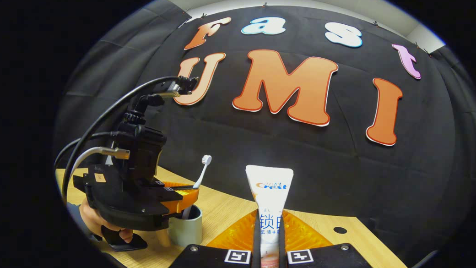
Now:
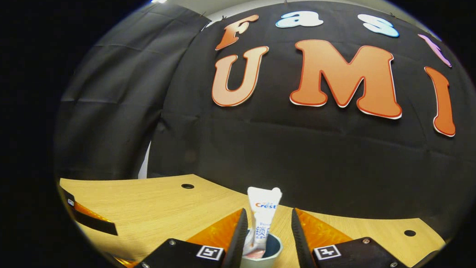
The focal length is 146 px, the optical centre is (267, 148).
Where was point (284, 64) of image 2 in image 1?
[235, 71]
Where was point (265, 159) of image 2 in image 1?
[209, 152]
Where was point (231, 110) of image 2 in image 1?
[186, 108]
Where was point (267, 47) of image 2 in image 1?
[224, 54]
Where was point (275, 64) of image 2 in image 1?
[228, 70]
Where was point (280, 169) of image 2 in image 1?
[220, 161]
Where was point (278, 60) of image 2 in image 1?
[231, 66]
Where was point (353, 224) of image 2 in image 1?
hidden
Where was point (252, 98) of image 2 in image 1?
[204, 100]
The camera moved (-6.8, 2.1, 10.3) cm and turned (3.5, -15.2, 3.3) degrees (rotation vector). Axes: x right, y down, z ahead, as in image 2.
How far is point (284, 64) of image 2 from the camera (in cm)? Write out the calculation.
Match in image 1: (235, 71)
Lens distortion: too large to triangulate
Depth by eye ~ 40.7 cm
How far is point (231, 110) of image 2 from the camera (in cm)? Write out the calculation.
Match in image 1: (186, 108)
Lens distortion: too large to triangulate
Depth by eye ~ 51.6 cm
